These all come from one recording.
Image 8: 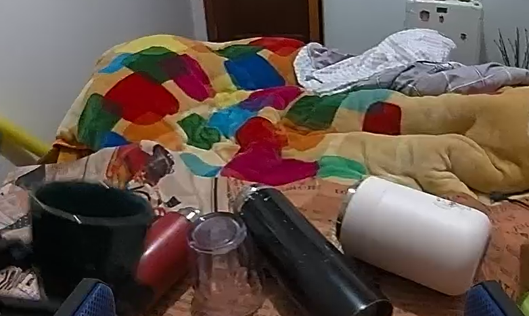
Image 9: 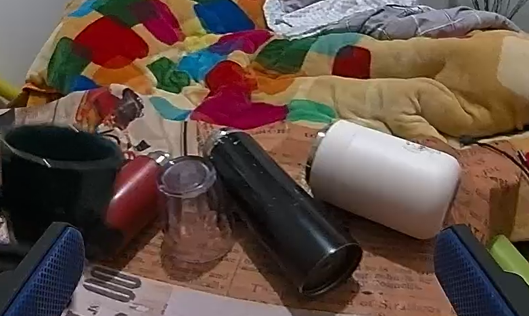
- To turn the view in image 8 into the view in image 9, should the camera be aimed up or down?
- down
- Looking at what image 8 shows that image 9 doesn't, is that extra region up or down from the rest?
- up
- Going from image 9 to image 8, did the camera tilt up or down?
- up
